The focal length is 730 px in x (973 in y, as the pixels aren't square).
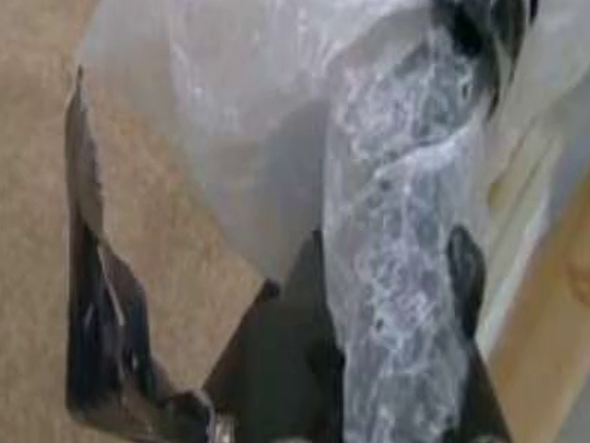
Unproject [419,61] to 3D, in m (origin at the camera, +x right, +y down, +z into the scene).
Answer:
(0.020, -0.019, 0.121)

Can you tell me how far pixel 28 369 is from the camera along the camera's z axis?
0.416 meters

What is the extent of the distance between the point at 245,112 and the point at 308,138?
0.013m

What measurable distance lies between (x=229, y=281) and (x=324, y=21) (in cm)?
35.4

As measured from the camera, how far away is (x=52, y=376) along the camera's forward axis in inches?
16.45

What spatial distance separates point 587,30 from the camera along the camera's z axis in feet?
0.470

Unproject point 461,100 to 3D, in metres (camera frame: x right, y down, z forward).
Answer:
(0.027, -0.015, 0.121)

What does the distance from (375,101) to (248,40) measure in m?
0.028

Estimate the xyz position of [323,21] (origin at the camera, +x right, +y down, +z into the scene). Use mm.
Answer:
(5, -25, 126)

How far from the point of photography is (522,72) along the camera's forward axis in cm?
13.4

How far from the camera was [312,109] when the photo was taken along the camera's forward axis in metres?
0.128

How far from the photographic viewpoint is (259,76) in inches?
5.28

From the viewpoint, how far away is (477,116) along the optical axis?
0.403ft

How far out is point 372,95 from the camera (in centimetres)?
12.0

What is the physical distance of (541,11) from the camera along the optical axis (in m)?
0.134
